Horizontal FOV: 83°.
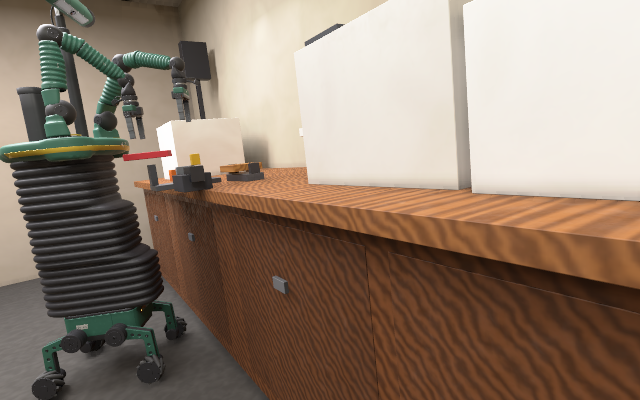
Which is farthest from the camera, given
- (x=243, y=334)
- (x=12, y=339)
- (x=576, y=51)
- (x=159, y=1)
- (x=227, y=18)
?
(x=159, y=1)

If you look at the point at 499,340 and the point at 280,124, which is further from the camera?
the point at 280,124

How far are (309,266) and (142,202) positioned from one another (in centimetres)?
378.7

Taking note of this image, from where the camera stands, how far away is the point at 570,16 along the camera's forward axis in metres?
0.531

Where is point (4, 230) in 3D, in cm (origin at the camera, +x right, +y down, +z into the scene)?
(-307.3, 29.7, 353.5)

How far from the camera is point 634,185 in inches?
19.80

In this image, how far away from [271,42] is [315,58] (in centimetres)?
171.5

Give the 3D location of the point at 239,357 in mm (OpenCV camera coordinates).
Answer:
(-380, 744, 1714)

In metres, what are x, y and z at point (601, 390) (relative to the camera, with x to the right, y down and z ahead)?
(0.350, 0.237, 0.451)

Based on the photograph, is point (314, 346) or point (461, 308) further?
point (314, 346)

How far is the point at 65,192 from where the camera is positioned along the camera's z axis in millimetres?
1615

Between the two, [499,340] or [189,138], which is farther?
[189,138]

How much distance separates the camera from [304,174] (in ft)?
5.865

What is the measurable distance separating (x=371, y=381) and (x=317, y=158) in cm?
67.0

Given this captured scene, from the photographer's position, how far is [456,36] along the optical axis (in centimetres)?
73.8

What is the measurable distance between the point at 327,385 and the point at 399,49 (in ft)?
3.001

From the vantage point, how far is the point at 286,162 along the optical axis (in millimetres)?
2751

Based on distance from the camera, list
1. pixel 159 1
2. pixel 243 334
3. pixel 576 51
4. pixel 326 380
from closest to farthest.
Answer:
pixel 576 51 < pixel 326 380 < pixel 243 334 < pixel 159 1

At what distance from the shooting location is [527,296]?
509 millimetres

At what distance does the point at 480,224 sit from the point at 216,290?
5.259 feet

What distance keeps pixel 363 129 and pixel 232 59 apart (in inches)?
104.82

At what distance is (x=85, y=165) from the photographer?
1627 millimetres

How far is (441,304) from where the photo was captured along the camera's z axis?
64.0 centimetres
